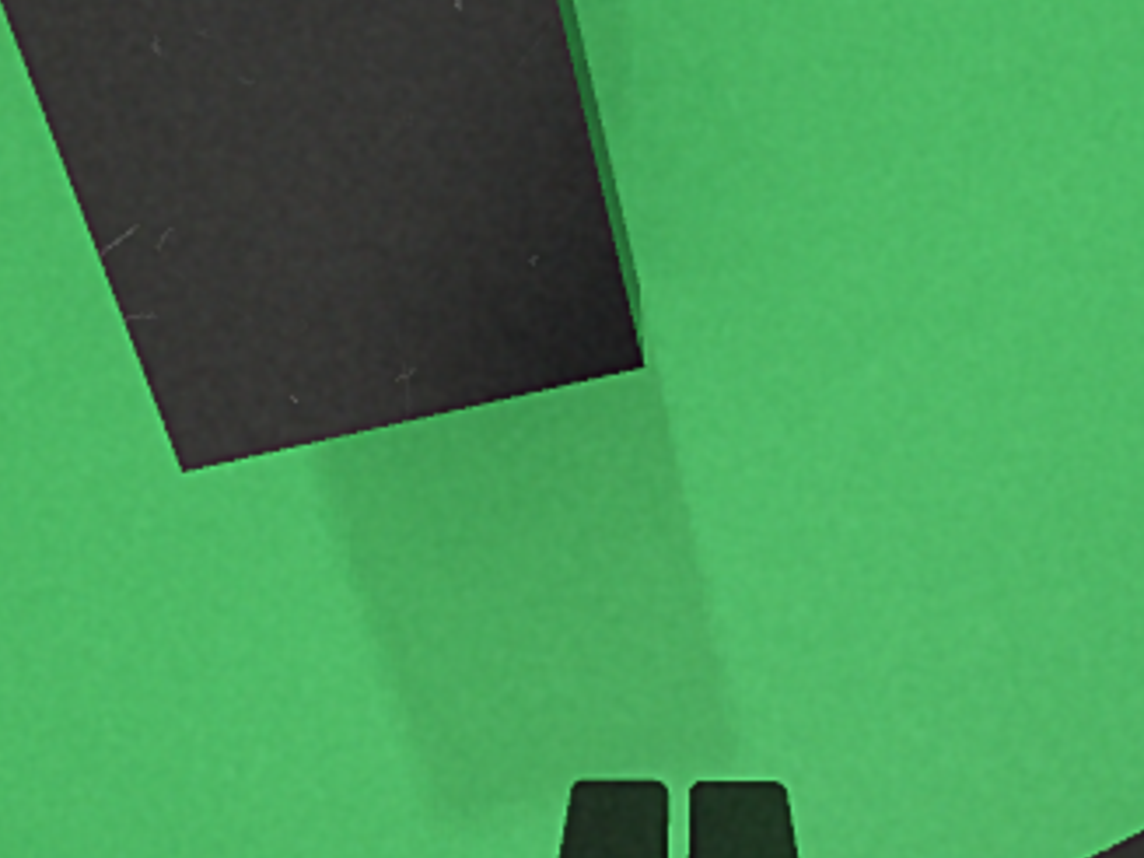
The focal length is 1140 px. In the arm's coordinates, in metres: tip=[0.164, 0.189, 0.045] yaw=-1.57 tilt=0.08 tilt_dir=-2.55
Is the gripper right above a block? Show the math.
Block: at (337, 152)
Going straight down, the gripper lands at: (660, 575)
Gap right in the picture ≈ -0.030 m
Gap up in the picture ≈ 0.062 m
Picture right, in the arm's axes = (cos(yaw), sin(yaw)) = (cos(-1.57), sin(-1.57)) = (0.001, -1.000)
Picture up, in the arm's axes = (-sin(yaw), cos(yaw)) = (1.000, 0.001)
Move = gap right * picture right + gap up * picture up = -0.030 * (0.001, -1.000) + 0.062 * (1.000, 0.001) = (0.062, 0.030) m
New position = tip + move = (0.164, 0.189) + (0.062, 0.030) = (0.226, 0.219) m
Length of the move = sqrt(0.062^2 + 0.030^2) = 0.069 m
Lined up (within 0.02 m)? 0.069 >= 0.02, so no
